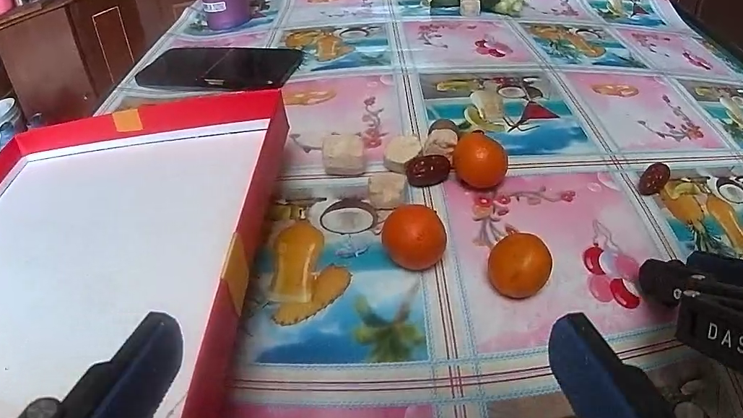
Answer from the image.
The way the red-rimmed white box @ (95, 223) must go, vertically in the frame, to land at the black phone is up.
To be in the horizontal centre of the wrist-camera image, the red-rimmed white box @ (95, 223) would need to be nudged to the right.
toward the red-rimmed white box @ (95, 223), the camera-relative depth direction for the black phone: closer
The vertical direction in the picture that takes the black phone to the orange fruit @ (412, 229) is down.
